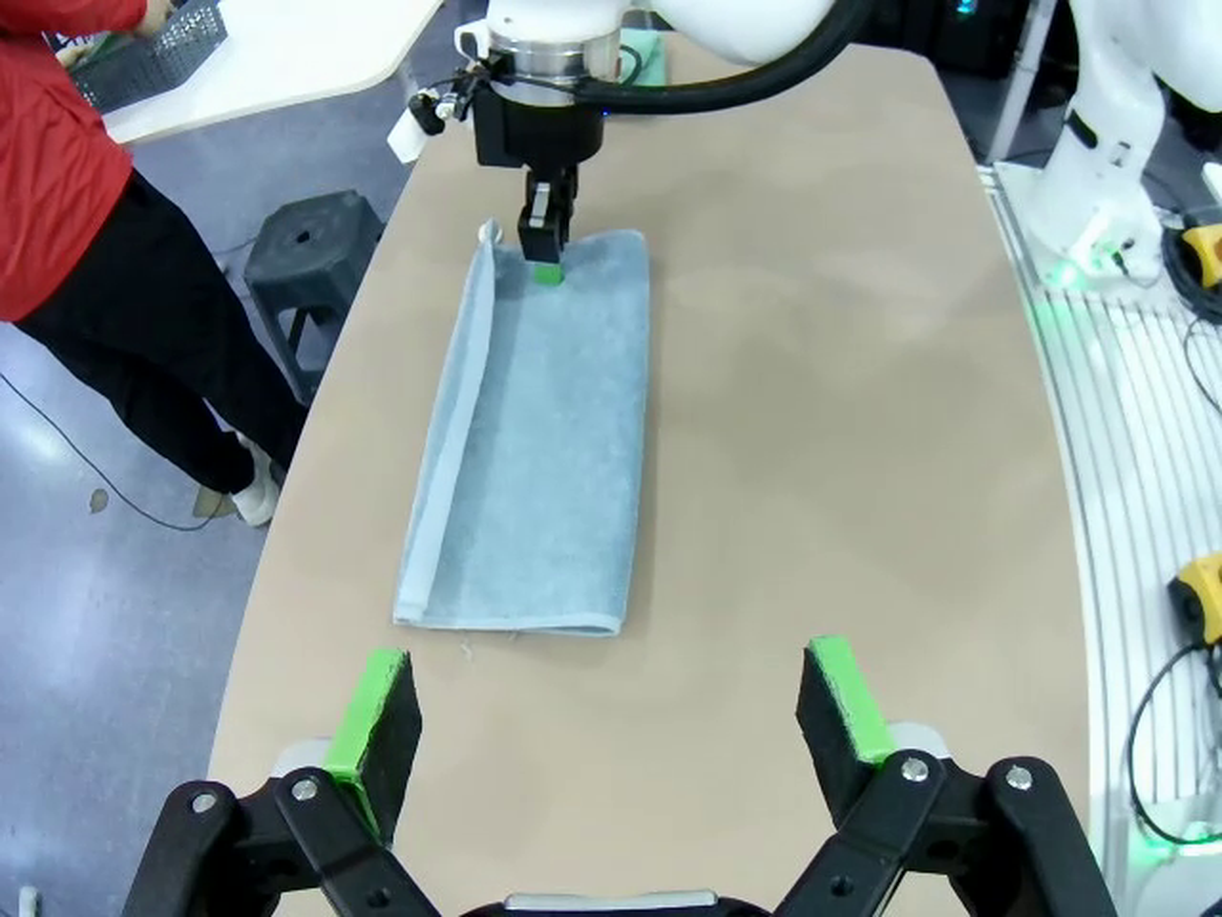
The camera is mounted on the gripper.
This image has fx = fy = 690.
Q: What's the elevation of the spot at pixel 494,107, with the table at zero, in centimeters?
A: 17.6 centimetres
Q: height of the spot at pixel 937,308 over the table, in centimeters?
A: 0.0 centimetres
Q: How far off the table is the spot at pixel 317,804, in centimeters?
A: 33.4 centimetres
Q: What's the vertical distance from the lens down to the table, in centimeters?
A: 42.6 centimetres
